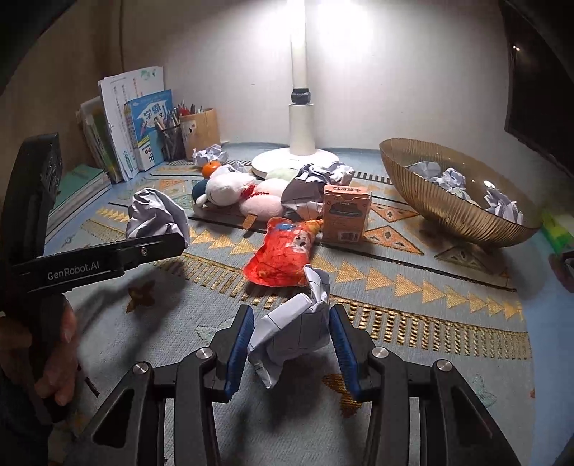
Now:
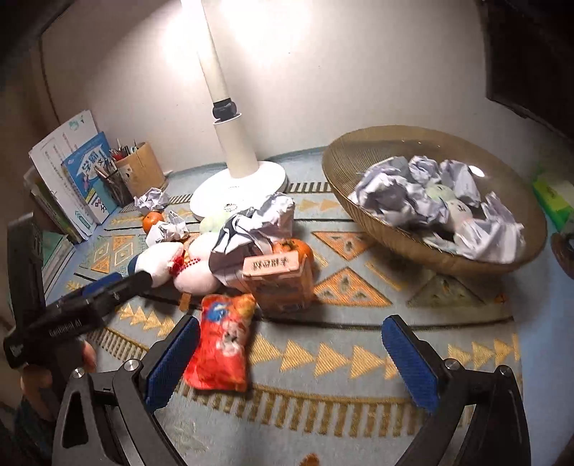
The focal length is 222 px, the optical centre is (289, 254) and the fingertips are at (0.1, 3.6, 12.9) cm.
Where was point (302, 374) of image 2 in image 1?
[355, 287]
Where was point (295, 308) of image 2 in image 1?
[350, 239]
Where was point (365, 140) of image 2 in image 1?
[409, 147]
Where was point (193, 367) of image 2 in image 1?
[253, 267]
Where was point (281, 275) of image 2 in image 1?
[355, 196]
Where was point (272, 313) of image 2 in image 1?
[329, 241]
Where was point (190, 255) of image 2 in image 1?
[260, 189]
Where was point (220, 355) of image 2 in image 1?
[290, 251]
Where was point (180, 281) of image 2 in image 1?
[249, 204]
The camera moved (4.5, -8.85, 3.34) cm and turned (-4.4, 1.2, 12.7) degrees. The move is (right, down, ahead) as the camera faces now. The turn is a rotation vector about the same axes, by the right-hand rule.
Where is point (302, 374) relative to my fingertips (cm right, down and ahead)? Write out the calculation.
Same point in image 1: (355, 287)
Lens distortion: too large to triangulate
Depth: about 14.8 cm
Right of the camera: about 1.0 cm
Down from the camera: about 9.0 cm
Offset = (right, down, depth) - fingertips = (1.0, 9.0, 14.8) - (0.1, 3.6, 12.9) = (0.9, 5.4, 1.9) cm
Would the fingertips close on that exact spot? no
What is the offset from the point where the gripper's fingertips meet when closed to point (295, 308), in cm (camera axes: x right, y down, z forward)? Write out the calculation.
Same point in image 1: (350, 239)
Lens distortion: small
With the camera's turn undone = (350, 239) rotated by (4.4, -1.2, -12.7) degrees = (339, 209)
Disparity in y = 209 - 308 = -99 px
Pixels from centre = 209 - 254 = -45 px
Depth = (focal length * move down - pixels from centre * move ahead) / disparity = (222 * (-8.85) - (-45) * 3.34) / (-99) = (-1964.7 - (-150.3)) / (-99) = -1814.4 / (-99) = 18.3 cm
Right of the camera: about 0.4 cm
Down from the camera: about 4.6 cm
Offset = (right, down, depth) - fingertips = (0.4, 4.6, 18.3) - (0.1, 3.6, 12.9) = (0.3, 1.0, 5.4) cm
Would the fingertips close on that exact spot? no
